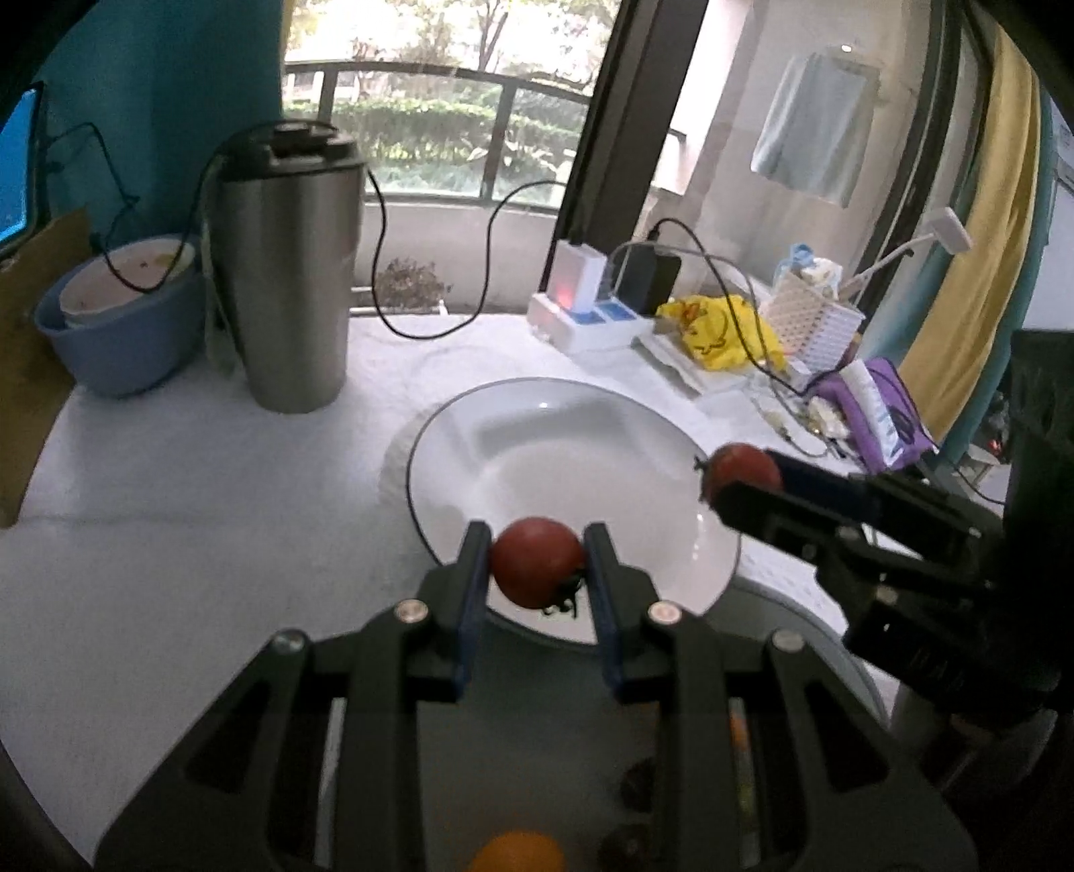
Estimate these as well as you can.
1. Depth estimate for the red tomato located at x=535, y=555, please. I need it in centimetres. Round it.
11
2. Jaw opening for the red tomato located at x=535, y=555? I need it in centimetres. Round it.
2
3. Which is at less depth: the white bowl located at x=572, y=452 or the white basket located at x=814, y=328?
white bowl
